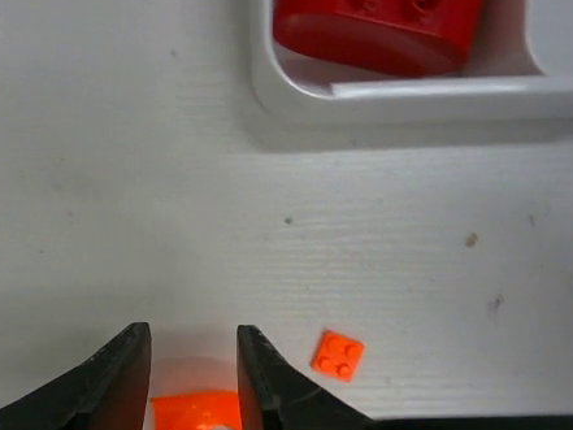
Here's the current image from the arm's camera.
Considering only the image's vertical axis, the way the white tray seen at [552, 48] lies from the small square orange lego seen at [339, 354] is up.
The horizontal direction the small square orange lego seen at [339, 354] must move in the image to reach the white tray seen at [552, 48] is right.
